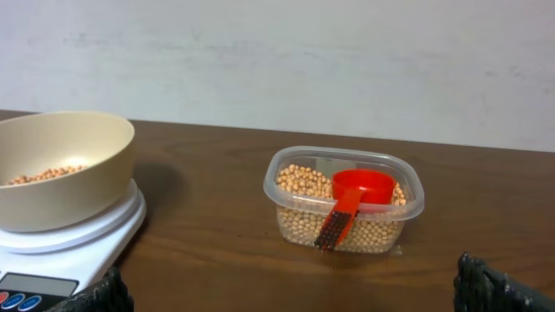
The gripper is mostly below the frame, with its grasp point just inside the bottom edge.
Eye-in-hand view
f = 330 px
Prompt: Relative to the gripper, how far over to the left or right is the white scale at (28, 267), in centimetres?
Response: 22.4 cm to the left

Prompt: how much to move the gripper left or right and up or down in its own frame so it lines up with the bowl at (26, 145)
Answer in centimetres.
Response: 28.9 cm to the left; 4.4 cm down

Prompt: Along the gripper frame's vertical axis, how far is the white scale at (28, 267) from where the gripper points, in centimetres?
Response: 11.6 cm down

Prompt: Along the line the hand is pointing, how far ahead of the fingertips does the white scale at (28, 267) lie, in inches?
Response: 6.1 in

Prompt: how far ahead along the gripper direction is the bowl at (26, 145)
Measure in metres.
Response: 0.273 m

